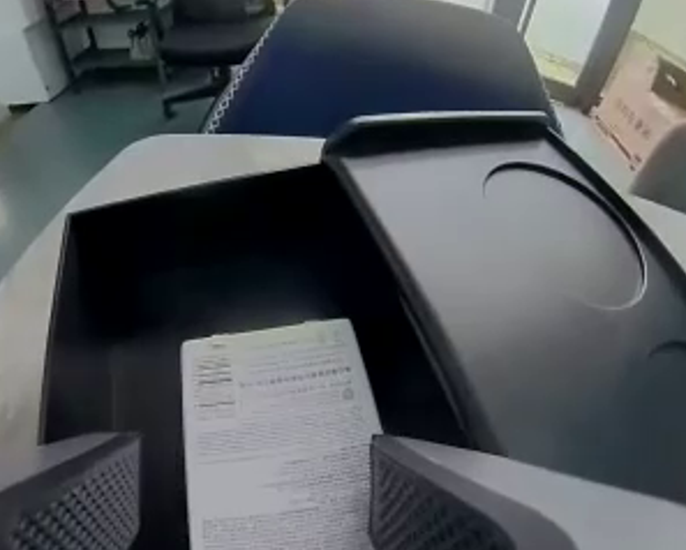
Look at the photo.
The depth of the black container at (132, 269) is 15.1 centimetres.
Of point (68, 38) and point (255, 146), the camera is closer to point (255, 146).
From the lens, point (179, 8) is about 124.4 centimetres away.
Relative to the camera, point (280, 51) sits at a depth of 32.4 centimetres.
